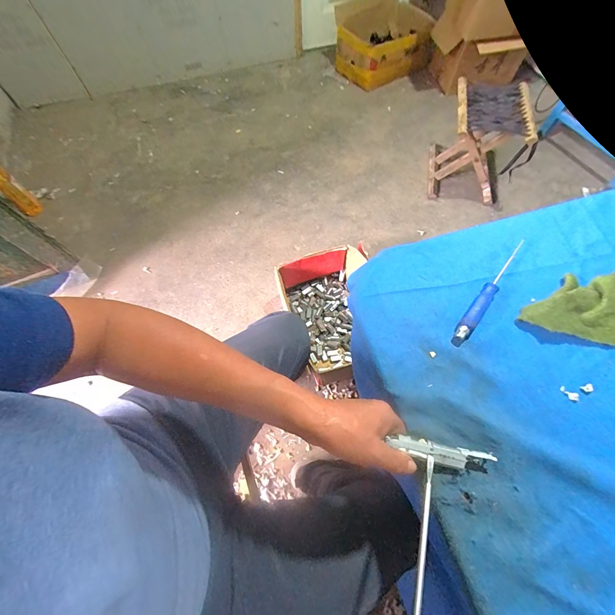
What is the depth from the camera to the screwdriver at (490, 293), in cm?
39.3
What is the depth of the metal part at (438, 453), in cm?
30.9
